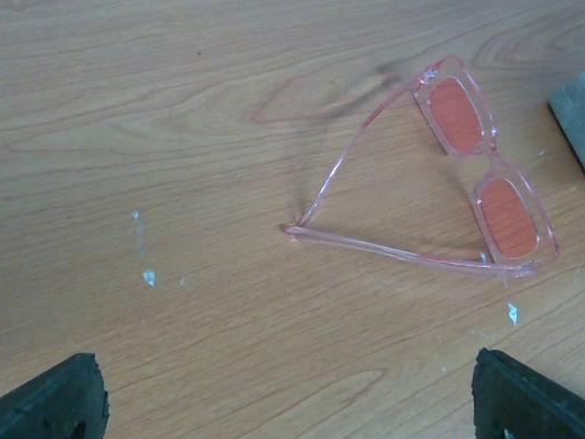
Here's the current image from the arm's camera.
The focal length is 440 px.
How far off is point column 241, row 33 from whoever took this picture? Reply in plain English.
That's 29.9 cm.
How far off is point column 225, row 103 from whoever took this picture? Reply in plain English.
That's 27.5 cm.
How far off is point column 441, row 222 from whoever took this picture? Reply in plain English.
That's 29.0 cm.
